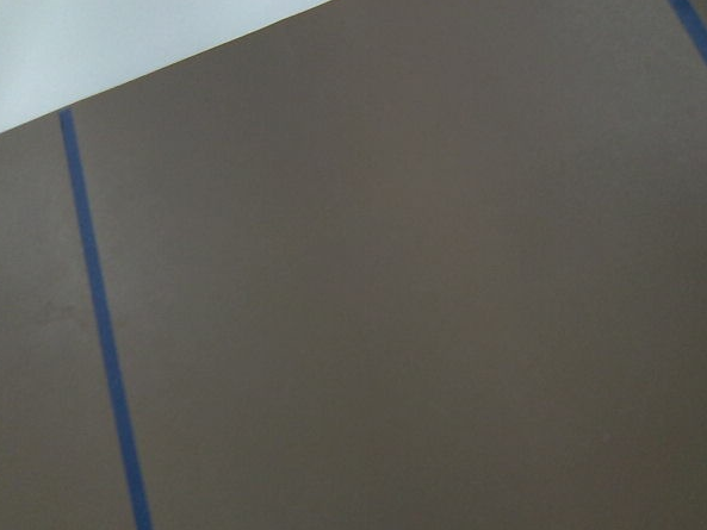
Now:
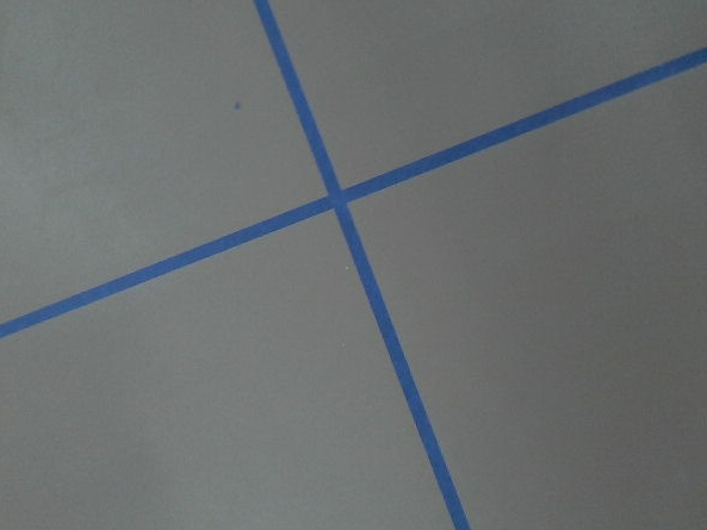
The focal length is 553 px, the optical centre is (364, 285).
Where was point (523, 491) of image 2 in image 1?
out of view
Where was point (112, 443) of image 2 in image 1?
out of view
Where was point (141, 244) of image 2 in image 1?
out of view
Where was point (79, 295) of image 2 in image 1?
out of view
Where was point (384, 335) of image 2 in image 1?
out of view
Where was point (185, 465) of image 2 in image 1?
out of view
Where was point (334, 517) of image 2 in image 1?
out of view
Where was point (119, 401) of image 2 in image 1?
out of view
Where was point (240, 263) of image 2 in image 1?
out of view
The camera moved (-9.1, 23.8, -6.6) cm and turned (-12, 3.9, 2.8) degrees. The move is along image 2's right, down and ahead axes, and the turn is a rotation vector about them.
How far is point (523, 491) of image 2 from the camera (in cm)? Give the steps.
In image 1: out of view, so can't triangulate
Depth ≈ 37.7 cm
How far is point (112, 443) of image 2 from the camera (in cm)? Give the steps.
In image 1: out of view, so can't triangulate
Depth ≈ 41.0 cm
